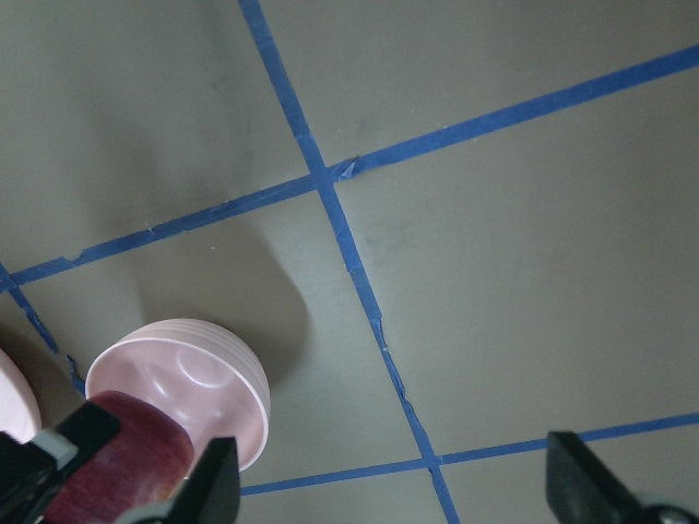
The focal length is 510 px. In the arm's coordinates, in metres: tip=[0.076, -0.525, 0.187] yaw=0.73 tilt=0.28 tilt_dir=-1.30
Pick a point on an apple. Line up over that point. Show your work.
Apple: pixel (110, 469)
Spot straight below the gripper: (406, 252)
Error right in the image ≈ -0.139 m
Error up in the image ≈ -0.067 m
Image right, in the arm's axes = (cos(yaw), sin(yaw)) = (cos(0.73), sin(0.73)) = (0.745, 0.667)
Image up, in the arm's axes = (-sin(yaw), cos(yaw)) = (-0.667, 0.745)
Move = error right · image right + error up · image up = -0.139 · (0.745, 0.667) + (-0.067) · (-0.667, 0.745) = (-0.059, -0.143) m
New position = tip + move = (0.076, -0.525) + (-0.059, -0.143) = (0.017, -0.668) m
Distance to move = √((-0.059)² + (-0.143)²) = 0.155 m
Lined up before the move (within 0.02 m)? 0.155 ≥ 0.02, so no
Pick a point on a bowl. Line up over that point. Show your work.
Bowl: pixel (186, 371)
Spot straight below the gripper: (406, 252)
Error right in the image ≈ -0.159 m
Error up in the image ≈ -0.089 m
Image right, in the arm's axes = (cos(yaw), sin(yaw)) = (cos(0.73), sin(0.73)) = (0.745, 0.667)
Image up, in the arm's axes = (-sin(yaw), cos(yaw)) = (-0.667, 0.745)
Move = error right · image right + error up · image up = -0.159 · (0.745, 0.667) + (-0.089) · (-0.667, 0.745) = (-0.059, -0.172) m
New position = tip + move = (0.076, -0.525) + (-0.059, -0.172) = (0.017, -0.697) m
Distance to move = √((-0.059)² + (-0.172)²) = 0.182 m
Lined up before the move (within 0.02 m)? 0.182 ≥ 0.02, so no
